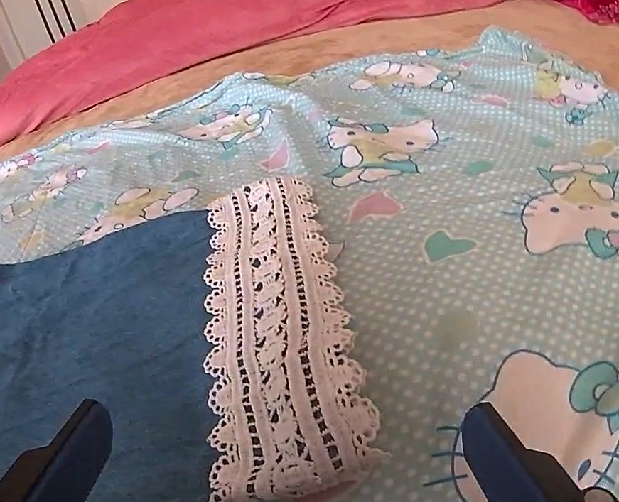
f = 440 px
Can you see whether point (369, 104) or point (537, 221) is farther from the camera? Point (369, 104)
Please compare point (3, 120) and point (329, 194) and say which is nearer to the camera. Point (329, 194)
what depth is point (148, 15) at 30.0 in
What's the distance to point (400, 126) from the camera position? 14.4 in
